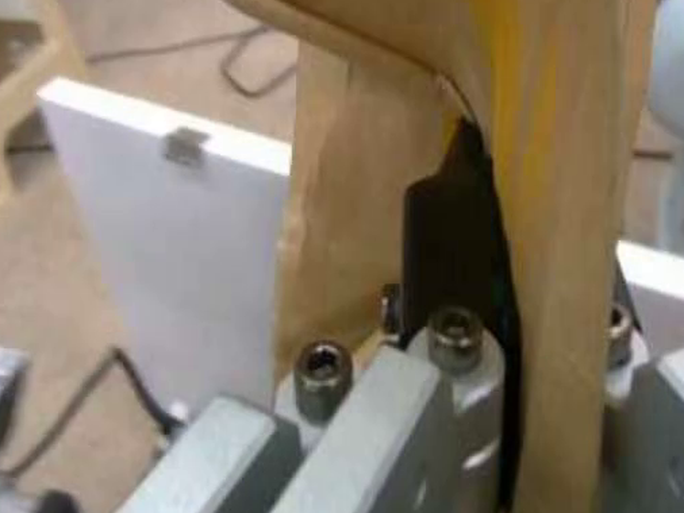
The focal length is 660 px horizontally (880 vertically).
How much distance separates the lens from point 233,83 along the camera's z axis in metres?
1.549

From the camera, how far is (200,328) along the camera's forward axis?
29.17 inches

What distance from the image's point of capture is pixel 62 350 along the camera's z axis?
3.530 feet

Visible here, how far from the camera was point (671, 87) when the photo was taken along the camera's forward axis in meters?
0.655

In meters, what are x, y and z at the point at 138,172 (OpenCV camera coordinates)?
(-0.195, -0.064, 0.665)

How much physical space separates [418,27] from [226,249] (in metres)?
0.529

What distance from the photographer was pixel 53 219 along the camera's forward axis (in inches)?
50.98

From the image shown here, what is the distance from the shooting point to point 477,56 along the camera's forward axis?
0.111 m

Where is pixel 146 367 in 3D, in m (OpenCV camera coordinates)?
(-0.241, 0.101, 0.876)

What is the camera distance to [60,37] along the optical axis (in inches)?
57.05

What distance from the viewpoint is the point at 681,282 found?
1.216ft

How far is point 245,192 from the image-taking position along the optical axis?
56.6 cm

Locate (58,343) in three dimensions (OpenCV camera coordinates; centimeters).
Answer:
(-43.0, 9.6, 109.0)
